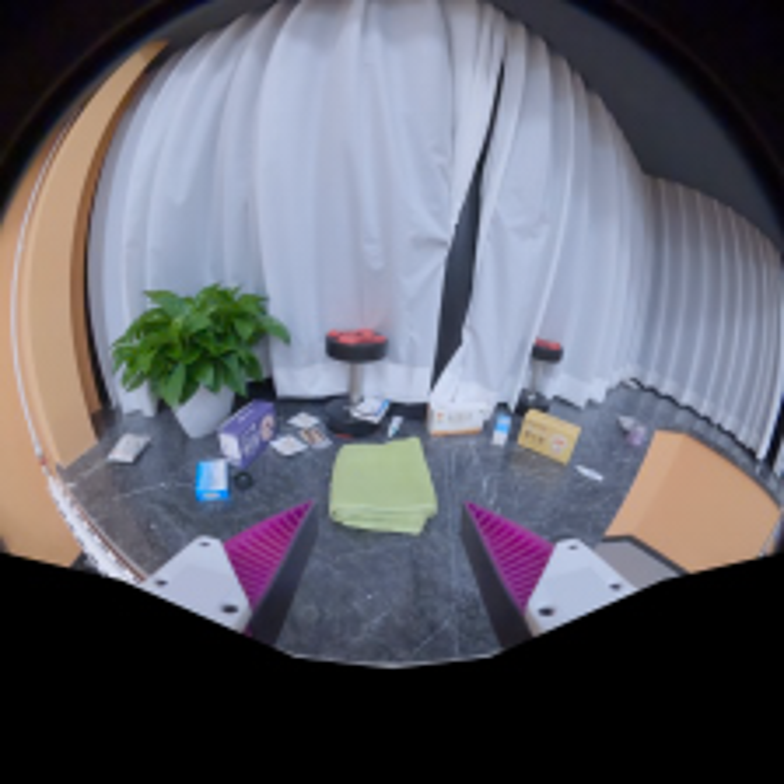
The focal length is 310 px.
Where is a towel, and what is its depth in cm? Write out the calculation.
Location: (372, 484)
Edges: (334, 486), (432, 486)
Span in the image = 432 − 334 = 98 px
Physical span ≈ 19.4 cm
Distance = focal length × physical span / span in the image = 310 × 19.4 / 98 = 61.4 cm
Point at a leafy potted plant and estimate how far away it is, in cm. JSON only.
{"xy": [197, 351], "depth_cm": 55.7}
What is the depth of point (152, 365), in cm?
50.4
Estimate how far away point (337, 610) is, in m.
0.364
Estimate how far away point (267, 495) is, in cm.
58.1
